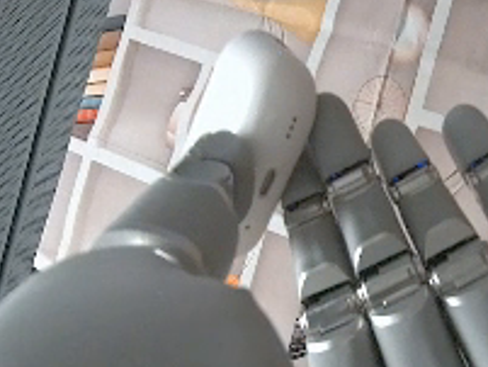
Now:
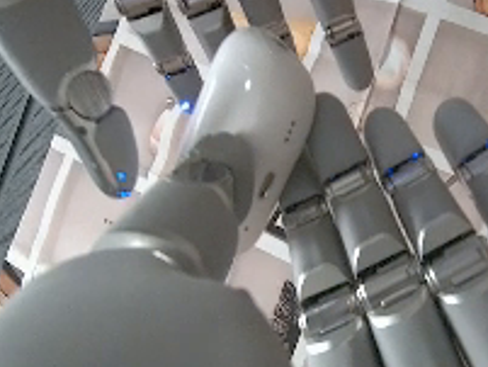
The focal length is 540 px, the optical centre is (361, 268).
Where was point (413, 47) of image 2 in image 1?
[431, 14]
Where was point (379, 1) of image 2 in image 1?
out of view
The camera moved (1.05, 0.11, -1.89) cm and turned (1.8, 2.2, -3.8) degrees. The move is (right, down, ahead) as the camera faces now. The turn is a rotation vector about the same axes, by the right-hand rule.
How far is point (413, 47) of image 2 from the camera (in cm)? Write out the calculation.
Same point in image 1: (431, 14)
Lens distortion: small, but non-square pixels can throw off triangulation
Depth by eye ≈ 64.1 cm
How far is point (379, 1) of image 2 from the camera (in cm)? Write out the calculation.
Same point in image 1: out of view, so can't triangulate
Depth by eye ≈ 65.4 cm
